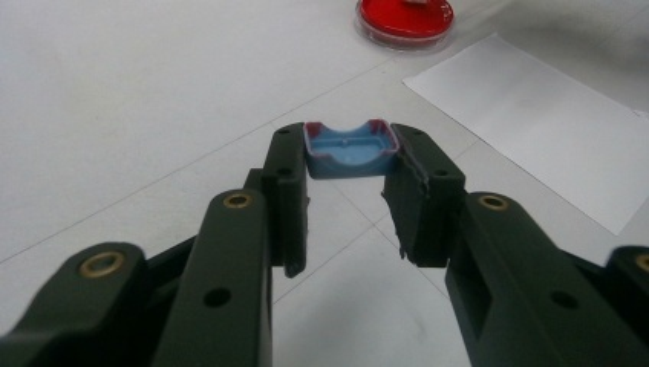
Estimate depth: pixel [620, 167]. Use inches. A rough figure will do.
8in
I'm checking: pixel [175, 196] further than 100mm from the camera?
yes
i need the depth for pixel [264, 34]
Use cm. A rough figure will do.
26cm
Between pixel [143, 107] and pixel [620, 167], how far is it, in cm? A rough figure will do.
30cm
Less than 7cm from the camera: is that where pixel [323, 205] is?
no
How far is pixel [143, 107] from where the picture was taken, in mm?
210mm
